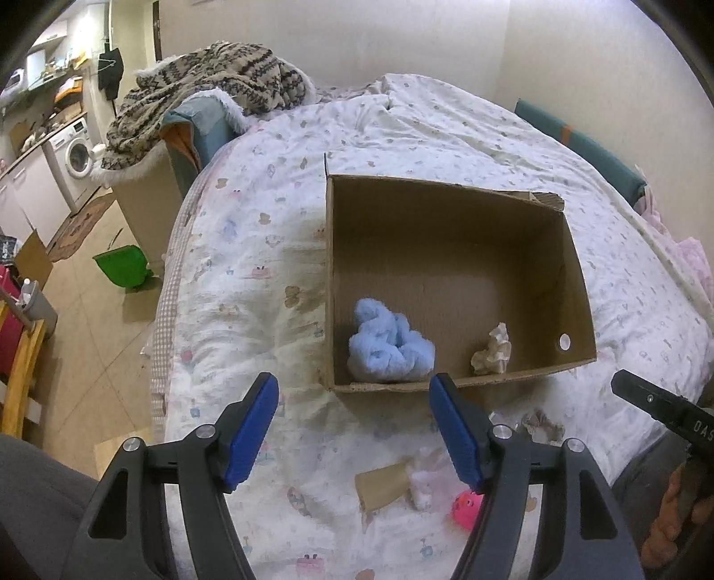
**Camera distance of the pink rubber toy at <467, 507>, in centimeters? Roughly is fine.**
17 cm.

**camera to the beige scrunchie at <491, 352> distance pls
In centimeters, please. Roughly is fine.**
27 cm.

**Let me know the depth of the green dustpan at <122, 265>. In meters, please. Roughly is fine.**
0.78 m.

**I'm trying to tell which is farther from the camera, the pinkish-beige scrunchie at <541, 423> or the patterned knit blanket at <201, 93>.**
The patterned knit blanket.

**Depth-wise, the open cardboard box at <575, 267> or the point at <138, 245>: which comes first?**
The open cardboard box at <575, 267>.

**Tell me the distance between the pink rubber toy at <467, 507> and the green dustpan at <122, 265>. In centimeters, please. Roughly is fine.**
121 cm.

